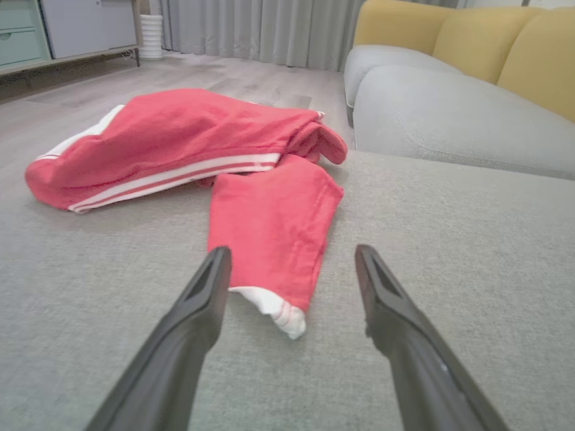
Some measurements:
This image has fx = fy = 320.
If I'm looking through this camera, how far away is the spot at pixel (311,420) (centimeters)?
Looks like 13.4 centimeters.

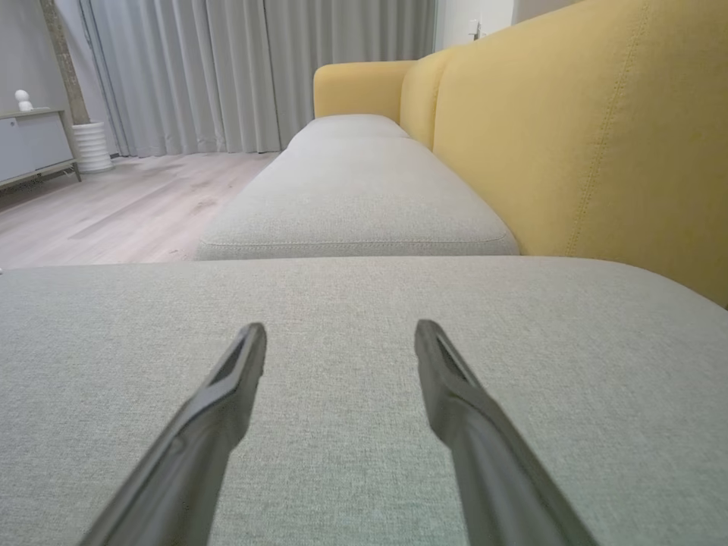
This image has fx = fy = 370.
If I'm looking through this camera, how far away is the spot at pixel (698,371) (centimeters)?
Looks like 26.9 centimeters.

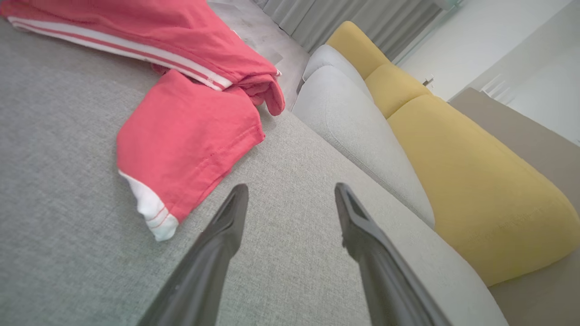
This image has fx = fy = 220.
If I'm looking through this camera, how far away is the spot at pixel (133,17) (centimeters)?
Looks like 17.0 centimeters.

